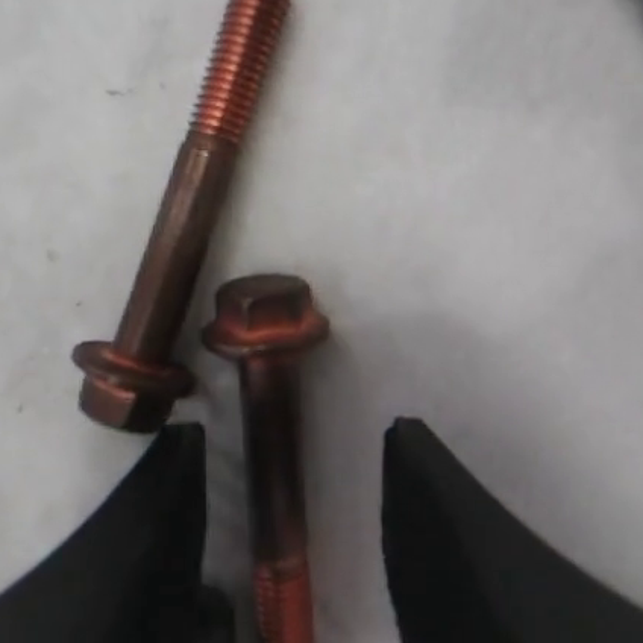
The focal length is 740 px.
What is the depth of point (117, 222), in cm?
12.5
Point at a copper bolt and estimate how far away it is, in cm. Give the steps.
Position in the image: (267, 372)
Edges: (253, 582), (268, 274)
Size in the image = √((268 − 253)² + (582 − 274)²) = 308 px
Actual size ≈ 4.9 cm
Distance from the camera = focal length × actual size ÷ size in the image = 740 × 4.9 ÷ 308 = 11.8 cm
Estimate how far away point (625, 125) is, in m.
0.121
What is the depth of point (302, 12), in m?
0.120
